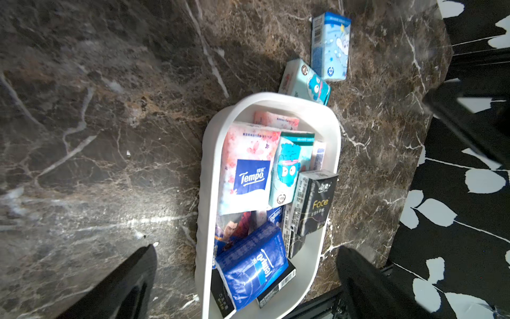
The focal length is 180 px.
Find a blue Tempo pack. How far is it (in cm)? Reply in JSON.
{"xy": [250, 266], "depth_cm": 17.8}
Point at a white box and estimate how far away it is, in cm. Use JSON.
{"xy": [317, 118], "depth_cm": 20.3}
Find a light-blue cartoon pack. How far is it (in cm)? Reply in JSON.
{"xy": [330, 24], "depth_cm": 22.2}
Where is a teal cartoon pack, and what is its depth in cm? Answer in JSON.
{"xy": [293, 155], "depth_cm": 17.5}
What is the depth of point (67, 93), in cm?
12.9
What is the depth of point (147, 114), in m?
0.158
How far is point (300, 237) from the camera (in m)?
0.224
